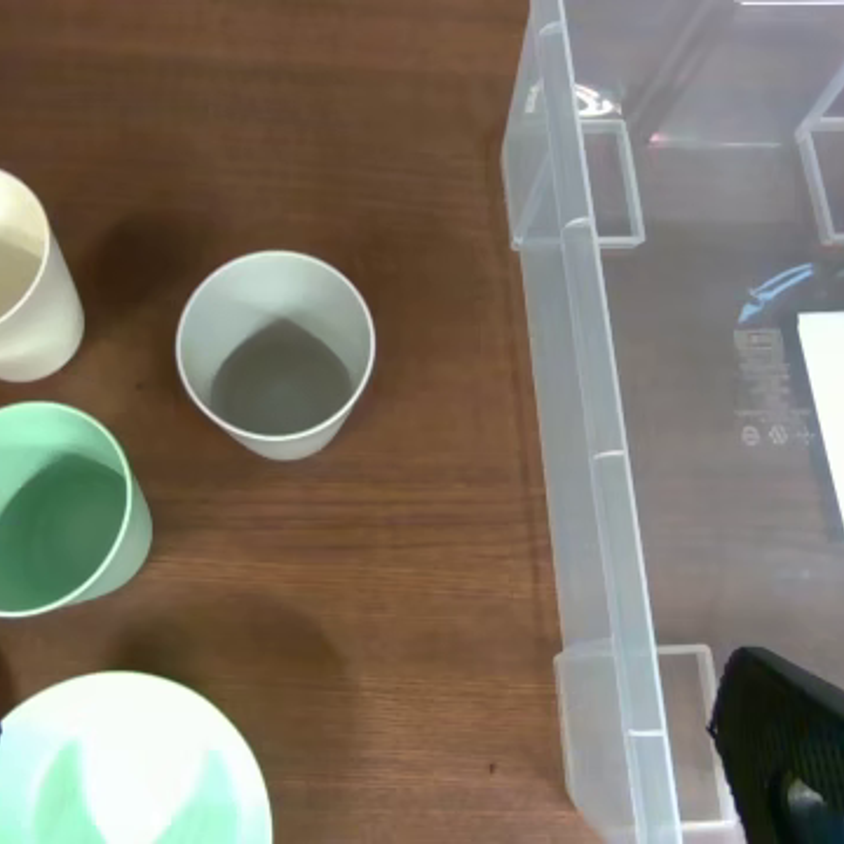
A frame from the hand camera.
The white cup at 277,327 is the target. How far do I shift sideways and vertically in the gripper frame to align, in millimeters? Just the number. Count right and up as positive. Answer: [-39, -44]
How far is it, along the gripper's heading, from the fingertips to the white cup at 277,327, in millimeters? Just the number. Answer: 269
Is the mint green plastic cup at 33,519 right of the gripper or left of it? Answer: left
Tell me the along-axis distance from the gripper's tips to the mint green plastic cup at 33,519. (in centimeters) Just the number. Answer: 22
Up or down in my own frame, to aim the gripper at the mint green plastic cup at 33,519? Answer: down
